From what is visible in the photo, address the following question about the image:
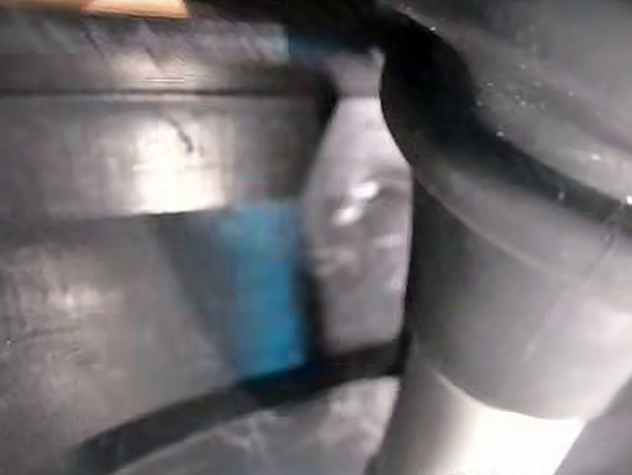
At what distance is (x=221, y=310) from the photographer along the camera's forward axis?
124 millimetres

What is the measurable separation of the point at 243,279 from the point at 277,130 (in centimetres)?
3.8

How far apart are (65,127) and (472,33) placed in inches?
2.88

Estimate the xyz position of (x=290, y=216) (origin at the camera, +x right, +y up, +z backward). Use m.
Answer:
(-0.006, 0.005, -0.136)

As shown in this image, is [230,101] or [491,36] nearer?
[491,36]

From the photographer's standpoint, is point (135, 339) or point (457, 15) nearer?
point (457, 15)

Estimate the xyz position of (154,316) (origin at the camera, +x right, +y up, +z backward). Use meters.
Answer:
(-0.035, -0.018, -0.115)

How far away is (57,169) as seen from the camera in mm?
103

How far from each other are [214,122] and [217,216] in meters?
0.03

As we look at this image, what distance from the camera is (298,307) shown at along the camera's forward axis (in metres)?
0.14

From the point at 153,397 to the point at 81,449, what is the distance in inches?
0.78

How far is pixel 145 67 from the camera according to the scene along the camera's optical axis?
0.10m

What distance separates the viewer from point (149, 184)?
11.1 cm

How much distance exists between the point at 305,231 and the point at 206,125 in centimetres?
4.2

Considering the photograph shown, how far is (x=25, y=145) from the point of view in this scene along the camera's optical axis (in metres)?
0.10

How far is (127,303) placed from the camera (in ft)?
0.37

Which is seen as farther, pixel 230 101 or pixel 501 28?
pixel 230 101

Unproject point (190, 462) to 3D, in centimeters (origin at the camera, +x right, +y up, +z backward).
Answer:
(-3.3, -6.1, -13.4)

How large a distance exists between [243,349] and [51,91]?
6.6 centimetres

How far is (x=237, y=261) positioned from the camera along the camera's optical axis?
129 millimetres

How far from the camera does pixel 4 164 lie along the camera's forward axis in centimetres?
9.9
